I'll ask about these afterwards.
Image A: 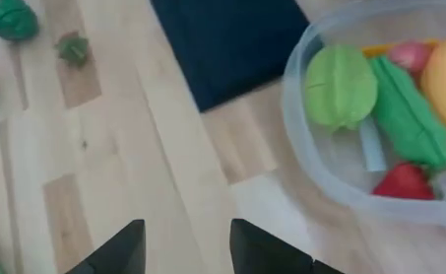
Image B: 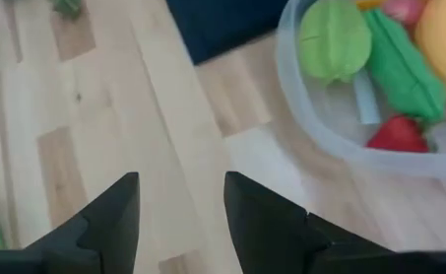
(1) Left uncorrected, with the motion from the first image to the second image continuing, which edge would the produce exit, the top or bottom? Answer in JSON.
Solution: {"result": "top"}
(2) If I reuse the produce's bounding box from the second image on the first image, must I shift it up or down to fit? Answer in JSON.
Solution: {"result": "down"}
